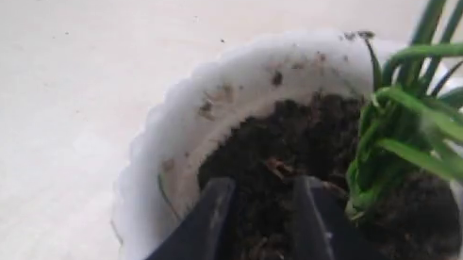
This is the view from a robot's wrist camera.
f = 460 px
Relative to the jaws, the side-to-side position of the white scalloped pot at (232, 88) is 1.3 cm left.
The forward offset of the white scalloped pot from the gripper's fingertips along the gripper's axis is 7.0 cm.
